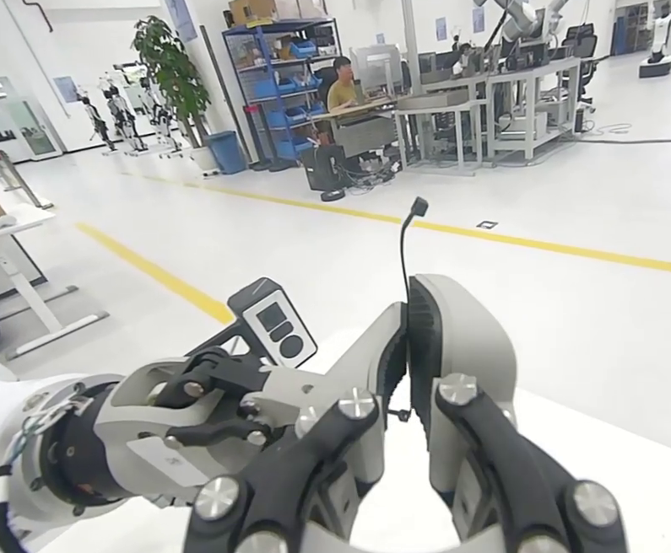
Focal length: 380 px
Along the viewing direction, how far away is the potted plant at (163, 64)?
5.339 meters
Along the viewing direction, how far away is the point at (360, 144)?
4.221 meters
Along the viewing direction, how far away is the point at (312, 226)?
3.326 meters
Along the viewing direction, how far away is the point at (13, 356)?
2.434 meters
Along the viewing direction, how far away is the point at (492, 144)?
3.684 meters
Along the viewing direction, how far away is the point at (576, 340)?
1.389 meters
